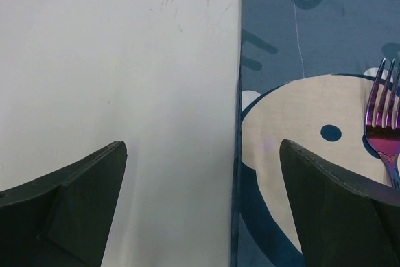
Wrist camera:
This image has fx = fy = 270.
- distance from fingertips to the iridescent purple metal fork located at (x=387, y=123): 14.2 cm.
